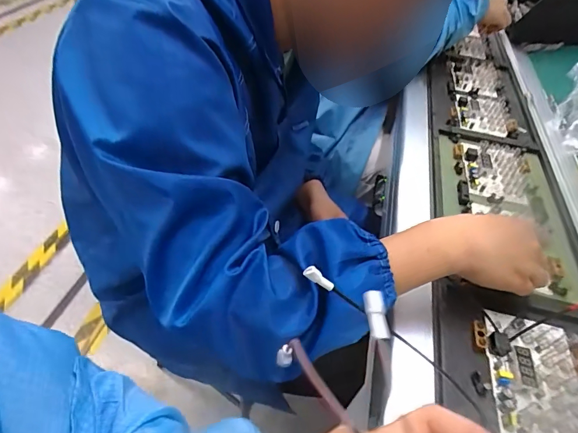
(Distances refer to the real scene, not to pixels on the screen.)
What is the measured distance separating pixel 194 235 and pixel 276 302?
0.316 ft

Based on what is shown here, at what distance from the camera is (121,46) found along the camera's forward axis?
329 mm

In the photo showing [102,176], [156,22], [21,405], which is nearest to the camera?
[21,405]

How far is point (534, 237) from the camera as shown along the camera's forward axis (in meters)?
0.379

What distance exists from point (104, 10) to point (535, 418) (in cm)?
55.5

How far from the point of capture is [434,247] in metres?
0.364

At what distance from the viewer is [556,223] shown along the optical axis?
20.75 inches

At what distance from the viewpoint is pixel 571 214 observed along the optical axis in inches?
22.18

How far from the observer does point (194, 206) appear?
1.092 feet

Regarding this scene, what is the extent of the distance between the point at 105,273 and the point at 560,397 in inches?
22.94

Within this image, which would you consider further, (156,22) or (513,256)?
(513,256)

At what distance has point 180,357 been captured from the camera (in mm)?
612

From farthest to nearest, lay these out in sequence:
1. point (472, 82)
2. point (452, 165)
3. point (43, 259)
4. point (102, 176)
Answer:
1. point (43, 259)
2. point (472, 82)
3. point (452, 165)
4. point (102, 176)

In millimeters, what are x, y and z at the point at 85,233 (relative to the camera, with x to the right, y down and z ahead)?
(-306, 25, 558)

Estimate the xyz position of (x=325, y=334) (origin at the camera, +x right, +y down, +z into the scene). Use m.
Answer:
(0.031, 0.102, 0.320)

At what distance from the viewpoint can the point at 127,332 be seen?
0.608m

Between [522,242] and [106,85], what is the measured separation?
17.02 inches

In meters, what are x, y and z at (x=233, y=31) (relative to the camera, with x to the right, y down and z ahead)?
(-0.059, -0.198, 0.397)

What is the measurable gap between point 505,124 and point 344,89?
0.355 m

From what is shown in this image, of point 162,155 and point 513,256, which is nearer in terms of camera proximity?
point 162,155

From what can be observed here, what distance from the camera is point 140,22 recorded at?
1.054ft

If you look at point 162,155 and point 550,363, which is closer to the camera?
point 162,155
